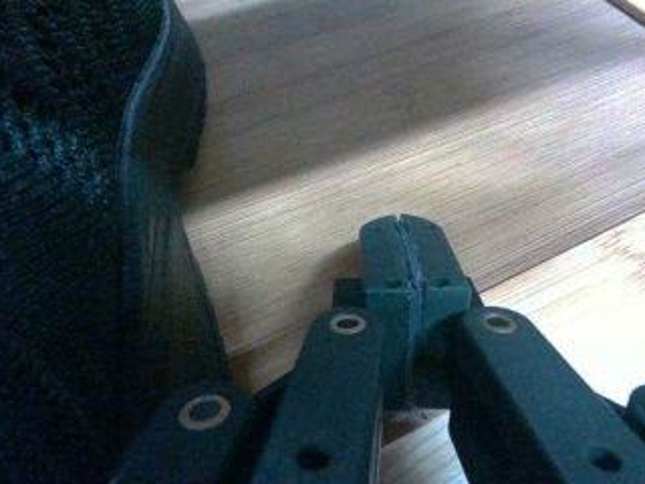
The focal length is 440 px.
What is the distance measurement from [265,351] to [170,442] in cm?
5.4

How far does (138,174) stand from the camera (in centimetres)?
8.5

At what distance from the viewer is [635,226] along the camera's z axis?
0.111 m

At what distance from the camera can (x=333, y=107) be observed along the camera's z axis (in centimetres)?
14.7

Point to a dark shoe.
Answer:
(41, 202)

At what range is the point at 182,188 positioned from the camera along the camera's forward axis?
0.432 feet

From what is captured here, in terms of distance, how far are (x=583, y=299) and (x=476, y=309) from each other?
49 mm

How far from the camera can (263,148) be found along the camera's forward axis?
0.458ft

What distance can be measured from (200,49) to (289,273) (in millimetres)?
104

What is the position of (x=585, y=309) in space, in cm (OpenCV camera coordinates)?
(6.4, 1.7, 10.2)

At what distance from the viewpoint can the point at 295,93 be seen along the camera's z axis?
0.500ft

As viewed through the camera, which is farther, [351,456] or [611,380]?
[611,380]

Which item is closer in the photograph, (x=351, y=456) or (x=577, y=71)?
(x=351, y=456)

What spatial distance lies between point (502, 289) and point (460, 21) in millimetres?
120

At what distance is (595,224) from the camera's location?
0.116m

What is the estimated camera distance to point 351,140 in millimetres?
139

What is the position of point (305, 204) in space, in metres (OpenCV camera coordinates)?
(-0.005, -0.011, 0.127)

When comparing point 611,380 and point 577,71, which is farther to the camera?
point 577,71
